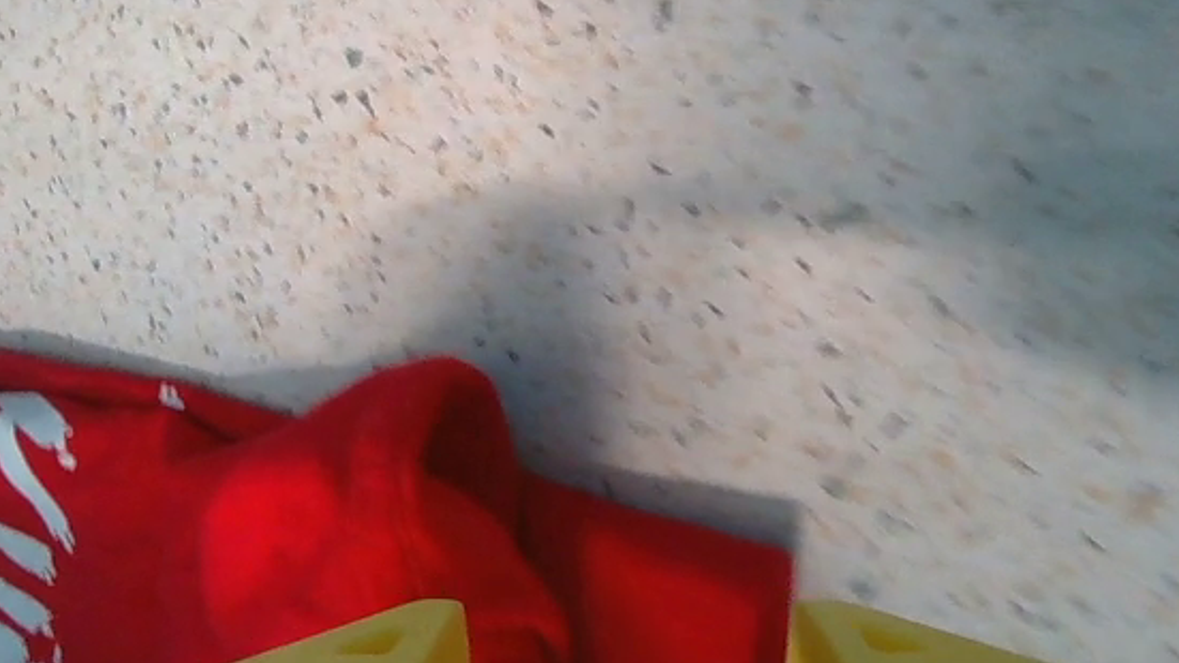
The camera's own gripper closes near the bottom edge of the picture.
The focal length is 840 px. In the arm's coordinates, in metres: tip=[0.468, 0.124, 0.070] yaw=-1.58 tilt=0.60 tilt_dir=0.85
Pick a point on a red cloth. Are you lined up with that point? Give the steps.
Red cloth: at (167, 529)
Going straight down, the gripper lands at: (778, 505)
Error right in the image ≈ -0.141 m
Error up in the image ≈ -0.019 m
Image right, in the arm's axes = (cos(yaw), sin(yaw)) = (cos(-1.58), sin(-1.58)) = (-0.009, -1.000)
Image up, in the arm's axes = (-sin(yaw), cos(yaw)) = (1.000, -0.009)
Move = error right * image right + error up * image up = -0.141 * (-0.009, -1.000) + (-0.019) * (1.000, -0.009) = (-0.018, 0.141) m
Target = tip + move = (0.468, 0.124) + (-0.018, 0.141) = (0.450, 0.265) m
Distance to move = sqrt((-0.018)^2 + 0.141^2) = 0.142 m
Lined up (within 0.02 m)? 0.142 >= 0.02, so no
